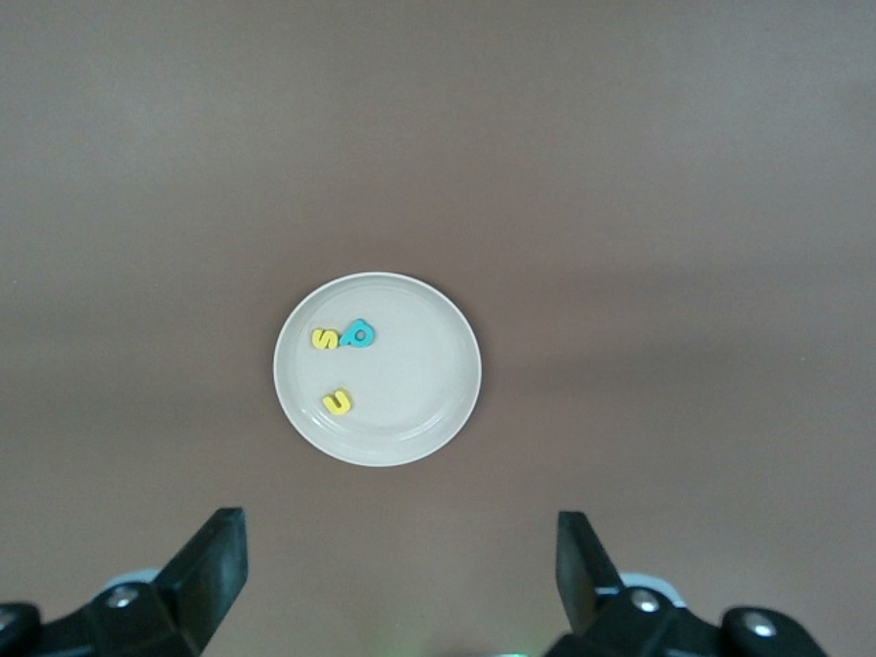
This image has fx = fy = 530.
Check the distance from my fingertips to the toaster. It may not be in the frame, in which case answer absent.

absent

Where in the image do you see a beige plate, and how far from the camera (in cm)? It may not be in the frame, in which case answer absent.

(418, 370), 53 cm

